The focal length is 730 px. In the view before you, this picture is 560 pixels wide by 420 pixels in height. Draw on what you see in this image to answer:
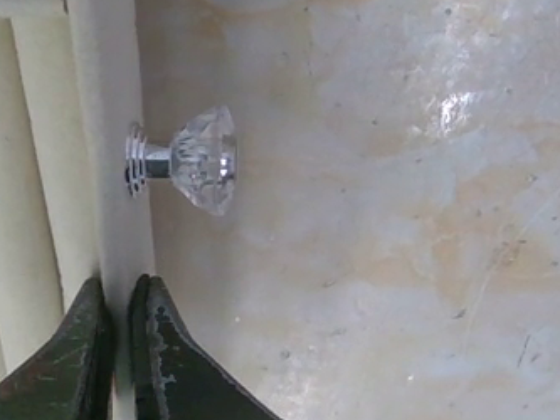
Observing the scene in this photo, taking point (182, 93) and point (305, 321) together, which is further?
point (305, 321)

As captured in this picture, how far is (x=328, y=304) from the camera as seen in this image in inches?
8.41

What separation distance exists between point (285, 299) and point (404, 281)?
0.033 m

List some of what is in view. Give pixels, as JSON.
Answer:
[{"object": "little glass knob", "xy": [190, 157]}]

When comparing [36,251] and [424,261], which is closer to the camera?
[36,251]

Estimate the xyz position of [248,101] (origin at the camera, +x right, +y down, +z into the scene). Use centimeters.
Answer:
(-0.8, -2.7, 18.2)

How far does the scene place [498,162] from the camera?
189 mm

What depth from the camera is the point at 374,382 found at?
0.746 ft

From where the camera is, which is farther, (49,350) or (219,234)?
(219,234)

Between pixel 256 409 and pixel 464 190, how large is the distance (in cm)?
12.3

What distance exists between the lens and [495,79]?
17.8cm

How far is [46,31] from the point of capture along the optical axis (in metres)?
0.138

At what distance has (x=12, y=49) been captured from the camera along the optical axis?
0.458 feet

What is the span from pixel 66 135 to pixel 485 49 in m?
0.096

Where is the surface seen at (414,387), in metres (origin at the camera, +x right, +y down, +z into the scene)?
(0.039, 0.053, 0.228)

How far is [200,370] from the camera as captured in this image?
0.096 m

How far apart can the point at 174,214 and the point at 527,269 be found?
0.308 ft

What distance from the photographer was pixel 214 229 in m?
0.201
